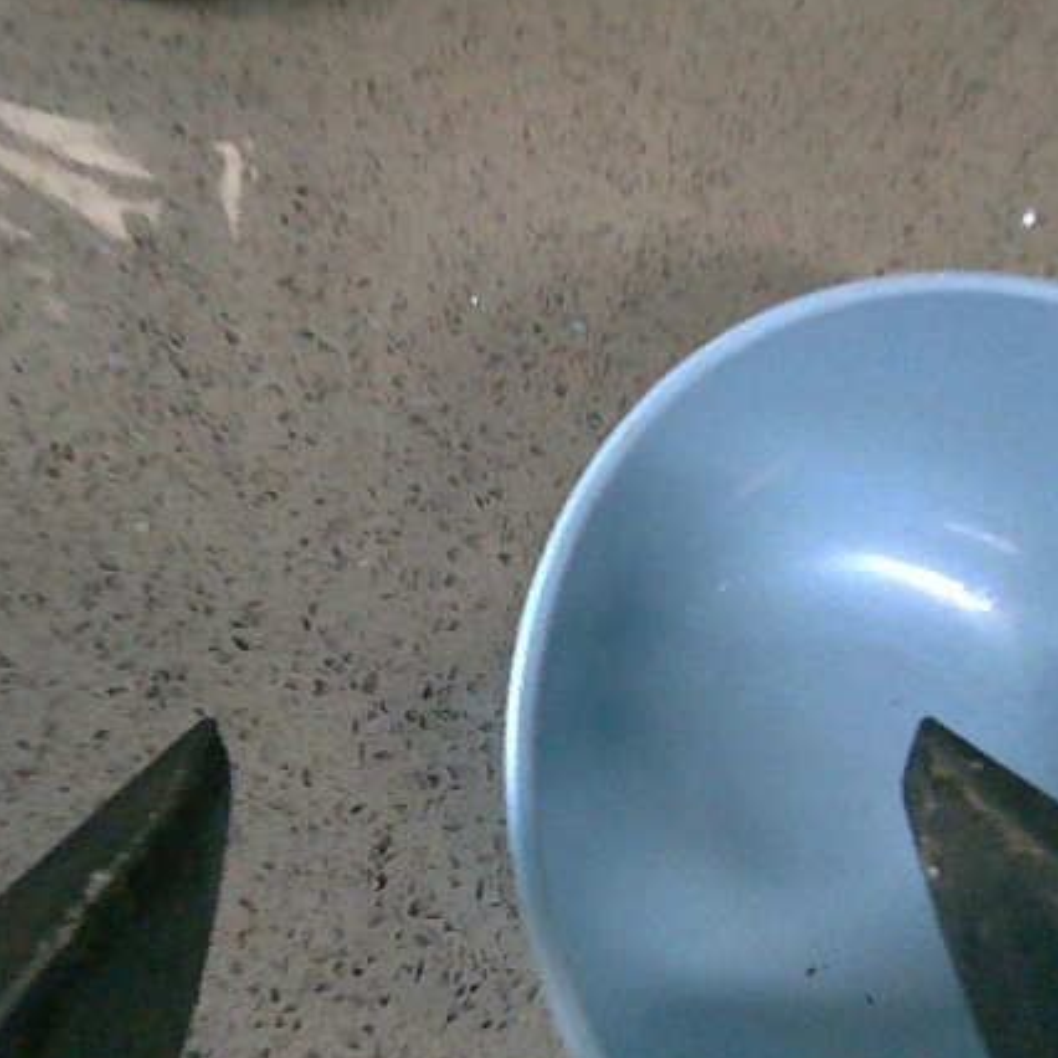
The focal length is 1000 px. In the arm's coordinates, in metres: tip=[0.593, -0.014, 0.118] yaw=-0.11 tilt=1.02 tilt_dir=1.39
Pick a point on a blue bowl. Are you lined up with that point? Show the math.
Blue bowl: pixel (959, 500)
Where the gripper would land if lowered vertically: (547, 762)
Error right in the image ≈ 0.074 m
Error up in the image ≈ 0.053 m
Image right, in the arm's axes = (cos(yaw), sin(yaw)) = (cos(-0.11), sin(-0.11)) = (0.994, -0.110)
Image up, in the arm's axes = (-sin(yaw), cos(yaw)) = (0.110, 0.994)
Move = error right × image right + error up × image up = 0.074 × (0.994, -0.110) + 0.053 × (0.110, 0.994) = (0.079, 0.045) m
Target = tip + move = (0.593, -0.014) + (0.079, 0.045) = (0.672, 0.031) m
Length of the move = √(0.079² + 0.045²) = 0.091 m
Lined up (within 0.02 m)? 0.091 ≥ 0.02, so no
